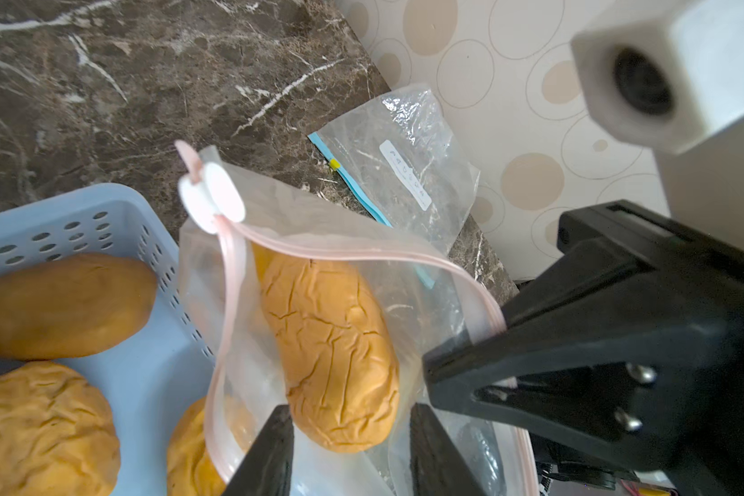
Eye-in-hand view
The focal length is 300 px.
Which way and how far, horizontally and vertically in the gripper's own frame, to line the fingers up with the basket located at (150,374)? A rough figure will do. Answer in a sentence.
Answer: Move 15 centimetres to the left and 10 centimetres down.
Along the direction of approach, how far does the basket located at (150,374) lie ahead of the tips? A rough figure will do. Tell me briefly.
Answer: 10 centimetres more.
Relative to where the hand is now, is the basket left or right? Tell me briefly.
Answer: My answer: left.
